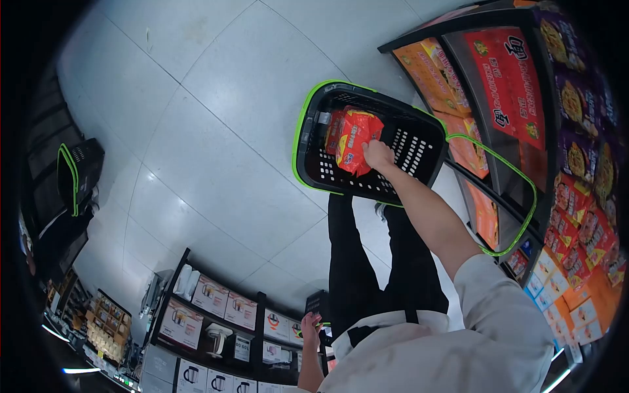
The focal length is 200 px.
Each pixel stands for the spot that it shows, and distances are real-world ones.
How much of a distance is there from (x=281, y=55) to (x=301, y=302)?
2.242 metres

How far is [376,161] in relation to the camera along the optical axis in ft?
1.602

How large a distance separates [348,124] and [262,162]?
2.082 feet

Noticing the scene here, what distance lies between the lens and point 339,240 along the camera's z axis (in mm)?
724

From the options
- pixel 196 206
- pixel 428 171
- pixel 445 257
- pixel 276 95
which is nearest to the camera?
pixel 445 257

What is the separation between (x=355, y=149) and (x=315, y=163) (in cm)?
24.0

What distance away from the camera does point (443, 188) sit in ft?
4.041

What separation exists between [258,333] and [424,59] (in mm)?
2123

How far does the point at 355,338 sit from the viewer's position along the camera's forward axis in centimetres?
44.4

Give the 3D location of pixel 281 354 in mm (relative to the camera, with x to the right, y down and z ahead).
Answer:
(-430, 1365, 1502)

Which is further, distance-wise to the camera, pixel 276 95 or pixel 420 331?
pixel 276 95

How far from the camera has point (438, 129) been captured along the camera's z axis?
59.0cm

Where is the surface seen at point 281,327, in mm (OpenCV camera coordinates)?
(-456, 1175, 1717)

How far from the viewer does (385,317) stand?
1.501 ft

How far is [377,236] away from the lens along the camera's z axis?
1393 mm

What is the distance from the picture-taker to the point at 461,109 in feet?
1.918

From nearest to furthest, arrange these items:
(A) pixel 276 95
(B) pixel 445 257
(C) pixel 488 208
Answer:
(B) pixel 445 257 < (A) pixel 276 95 < (C) pixel 488 208

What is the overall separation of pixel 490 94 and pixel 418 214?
53.5 cm

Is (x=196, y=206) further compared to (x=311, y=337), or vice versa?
(x=196, y=206)

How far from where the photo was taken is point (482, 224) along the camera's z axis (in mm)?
1278

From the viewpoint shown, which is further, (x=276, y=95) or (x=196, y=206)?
(x=196, y=206)

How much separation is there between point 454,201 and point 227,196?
157.7 cm

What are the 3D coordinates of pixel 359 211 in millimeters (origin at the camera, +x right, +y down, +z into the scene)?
(249, 12, 1548)
